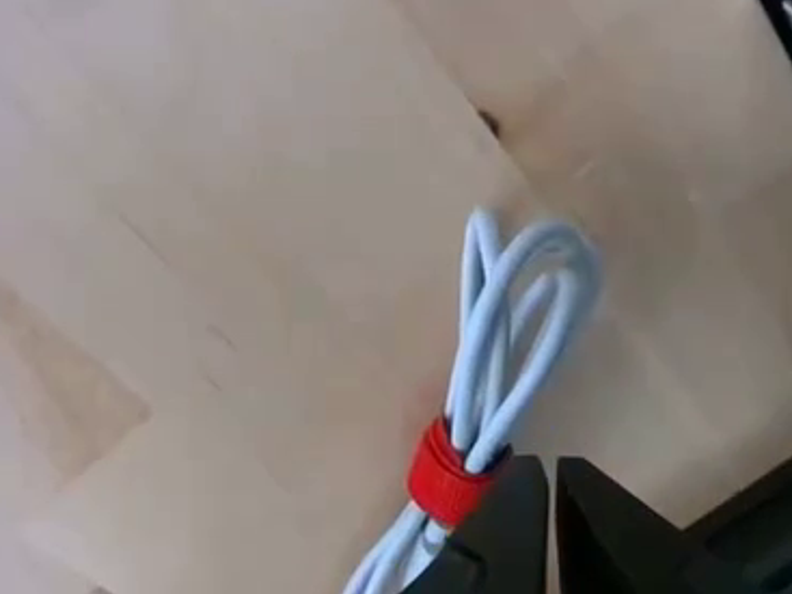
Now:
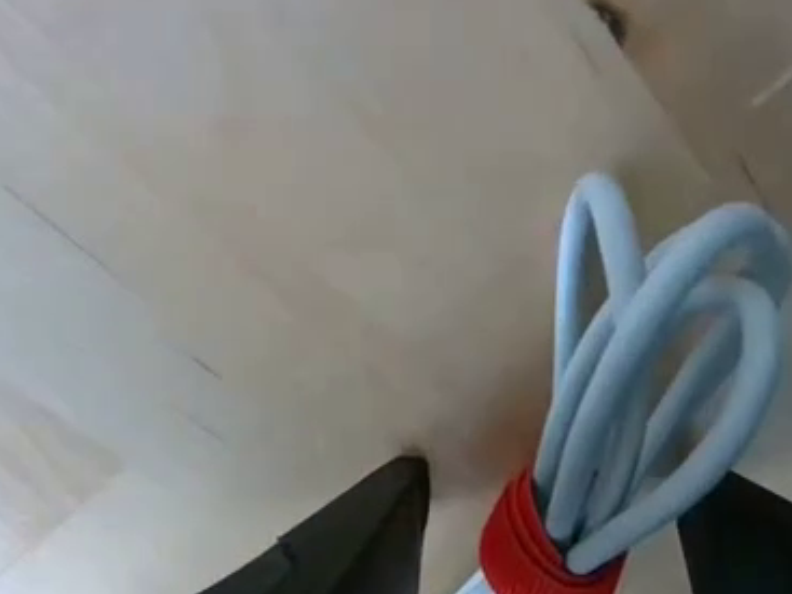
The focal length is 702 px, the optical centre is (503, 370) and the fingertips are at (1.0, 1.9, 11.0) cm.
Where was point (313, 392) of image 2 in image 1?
[299, 354]
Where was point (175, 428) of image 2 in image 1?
[197, 381]
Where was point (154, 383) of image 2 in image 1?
[189, 347]
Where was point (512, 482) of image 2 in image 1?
[430, 426]
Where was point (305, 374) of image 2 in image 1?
[294, 342]
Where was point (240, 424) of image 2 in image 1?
[244, 379]
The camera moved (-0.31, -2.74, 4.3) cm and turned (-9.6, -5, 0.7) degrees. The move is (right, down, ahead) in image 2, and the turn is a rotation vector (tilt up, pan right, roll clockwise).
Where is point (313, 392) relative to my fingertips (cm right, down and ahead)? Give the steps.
In image 1: (299, 354)
Lens distortion: small
Corrected for the turn = (299, 354) rotated by (9.6, 5, -0.7) degrees = (360, 238)
Shift in y = 238 − 392 = -154 px
Pixels from centre = 238 − 370 = -132 px
Depth = (focal length × move down − pixels from centre × move ahead) / shift = (702 × (-2.74) − (-132) × 4.3) / (-154) = (-1923.48 − (-567.6)) / (-154) = -1355.88 / (-154) = 8.8 cm
Right of the camera = (x − centre x) × depth / focal length = (313 − 503) × 8.8 / 702 = -2.4 cm
Down from the camera = (y − centre y) × depth / focal length = (392 − 370) × 8.8 / 702 = 0.3 cm
Offset = (right, down, depth) − fingertips = (-2.4, 0.3, 8.8) − (1.0, 1.9, 11.0) = (-3.4, -1.6, -2.2) cm
Between the fingers? no
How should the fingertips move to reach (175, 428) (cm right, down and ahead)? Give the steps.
In image 1: (197, 381)
Lens distortion: small
Corrected for the turn = (197, 381) rotated by (9.6, 5, -0.7) degrees = (264, 267)
Shift in y = 267 − 428 = -161 px
Pixels from centre = 267 − 370 = -103 px
Depth = (focal length × move down − pixels from centre × move ahead) / shift = (702 × (-2.74) − (-103) × 4.3) / (-161) = (-1923.48 − (-442.9)) / (-161) = -1480.58 / (-161) = 9.2 cm
Right of the camera = (x − centre x) × depth / focal length = (175 − 503) × 9.2 / 702 = -4.3 cm
Down from the camera = (y − centre y) × depth / focal length = (428 − 370) × 9.2 / 702 = 0.8 cm
Offset = (right, down, depth) − fingertips = (-4.3, 0.8, 9.2) − (1.0, 1.9, 11.0) = (-5.3, -1.1, -1.8) cm
Between the fingers? no
